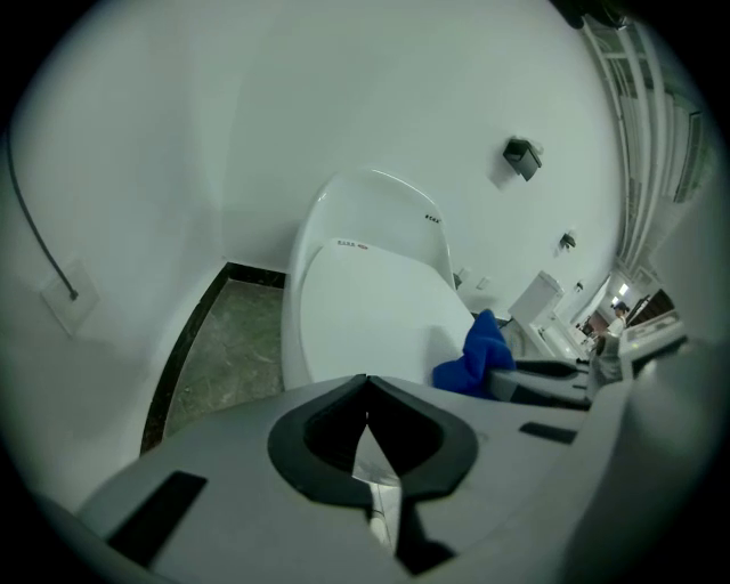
1. Depth reading at the spot at (208, 230)?
A. 49.0 cm
B. 27.0 cm
A.
2. Which is at a greater distance from the camera, the spot at (464, 350) or the spot at (251, 324)?
A. the spot at (464, 350)
B. the spot at (251, 324)
B.
3. From this vantage point, how far off is the spot at (394, 216)?
A. 171.9 cm
B. 40.8 cm
C. 83.8 cm
B.
4. Estimate depth: the spot at (511, 395).
A. 7.5 cm
B. 10.8 cm
B.
5. what is distance of the spot at (391, 396) to the camera
A. 7.9 cm
B. 11.5 cm
C. 16.8 cm
A.
6. For this image, determine the depth of the spot at (290, 313).
A. 41.3 cm
B. 6.2 cm
C. 21.9 cm
D. 11.6 cm
C.
